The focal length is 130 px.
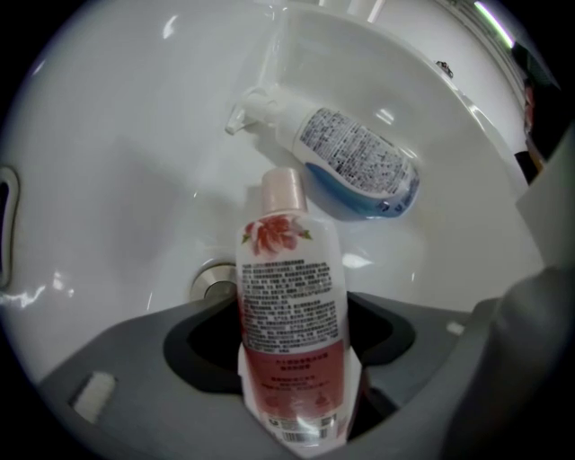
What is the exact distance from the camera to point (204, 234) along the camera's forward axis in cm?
9.8

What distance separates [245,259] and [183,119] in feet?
0.396

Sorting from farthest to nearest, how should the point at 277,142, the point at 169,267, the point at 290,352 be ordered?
the point at 277,142
the point at 169,267
the point at 290,352

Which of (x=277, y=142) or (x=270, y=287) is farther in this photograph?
(x=277, y=142)

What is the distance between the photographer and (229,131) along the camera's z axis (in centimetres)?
10.8

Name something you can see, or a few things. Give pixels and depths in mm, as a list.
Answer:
- blue bottle (359, 163): 77 mm
- pink bottle (289, 296): 71 mm
- drain (211, 282): 94 mm

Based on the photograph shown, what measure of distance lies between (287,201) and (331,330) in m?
0.088

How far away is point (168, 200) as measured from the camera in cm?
8.5

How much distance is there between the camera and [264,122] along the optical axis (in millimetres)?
104

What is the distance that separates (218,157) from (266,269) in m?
0.105

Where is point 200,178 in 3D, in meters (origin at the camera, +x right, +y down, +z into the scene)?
(-0.076, -0.043, 0.100)

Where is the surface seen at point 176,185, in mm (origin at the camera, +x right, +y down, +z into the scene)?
(-90, -34, 87)

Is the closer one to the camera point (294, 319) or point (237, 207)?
point (294, 319)

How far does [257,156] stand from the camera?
0.111 metres

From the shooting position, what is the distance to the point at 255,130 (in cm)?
11.1

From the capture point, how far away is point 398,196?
0.075 metres

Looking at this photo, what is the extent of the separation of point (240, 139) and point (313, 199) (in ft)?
0.292

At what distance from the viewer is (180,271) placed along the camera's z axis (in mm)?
89
